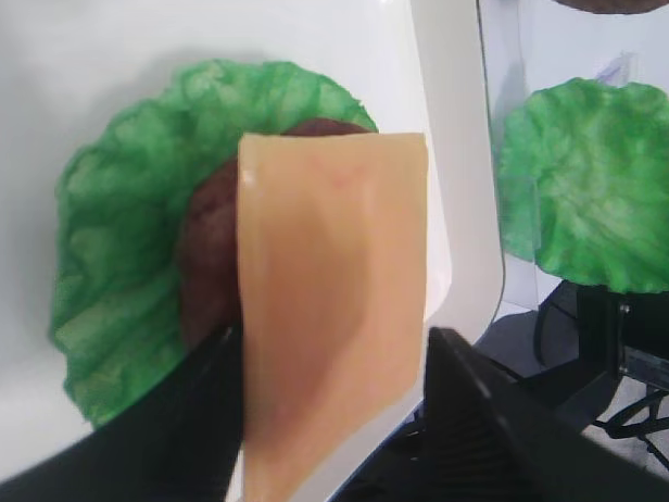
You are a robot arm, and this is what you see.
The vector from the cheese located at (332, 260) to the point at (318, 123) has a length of 4.0 centimetres.
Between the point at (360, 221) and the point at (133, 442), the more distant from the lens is the point at (360, 221).
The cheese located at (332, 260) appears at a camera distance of 13.2 centimetres.
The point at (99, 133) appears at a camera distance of 14.2 centimetres.
